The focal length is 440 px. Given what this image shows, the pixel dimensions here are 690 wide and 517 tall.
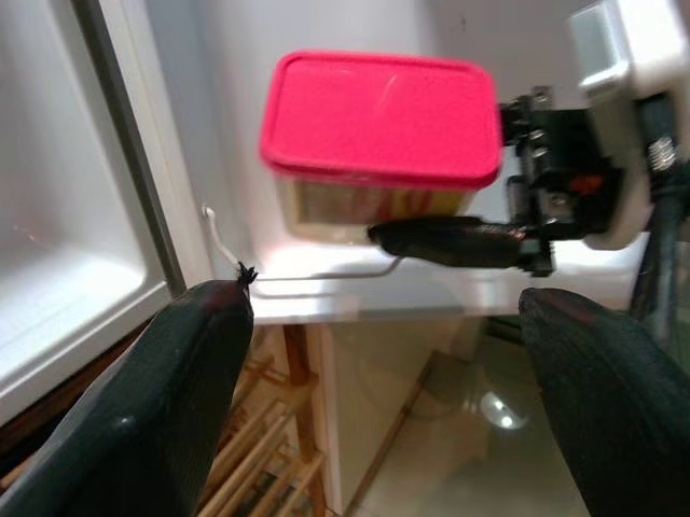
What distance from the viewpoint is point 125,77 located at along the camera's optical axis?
264mm

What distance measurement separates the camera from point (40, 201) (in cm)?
38.2

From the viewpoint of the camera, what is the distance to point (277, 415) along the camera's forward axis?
1.830 ft

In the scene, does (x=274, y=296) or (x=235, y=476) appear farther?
(x=235, y=476)

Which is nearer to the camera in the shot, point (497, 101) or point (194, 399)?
point (194, 399)

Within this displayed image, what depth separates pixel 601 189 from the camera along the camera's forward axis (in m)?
0.17

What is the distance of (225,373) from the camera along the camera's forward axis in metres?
0.08

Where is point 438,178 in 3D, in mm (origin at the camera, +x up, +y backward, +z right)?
(30, -165, 34)

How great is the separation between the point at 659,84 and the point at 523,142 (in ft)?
0.21

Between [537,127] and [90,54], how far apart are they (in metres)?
0.27

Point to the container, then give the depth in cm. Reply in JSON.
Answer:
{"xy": [380, 120], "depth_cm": 17.2}

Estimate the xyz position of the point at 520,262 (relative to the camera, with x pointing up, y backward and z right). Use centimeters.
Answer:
(-0.2, -18.3, 7.2)

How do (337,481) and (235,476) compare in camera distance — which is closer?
(235,476)

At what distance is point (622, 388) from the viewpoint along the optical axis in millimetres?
64

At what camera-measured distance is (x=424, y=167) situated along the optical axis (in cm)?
16.5

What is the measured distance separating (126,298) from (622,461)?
0.32 meters

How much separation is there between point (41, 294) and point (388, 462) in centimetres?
75.6

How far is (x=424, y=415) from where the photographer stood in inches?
37.90
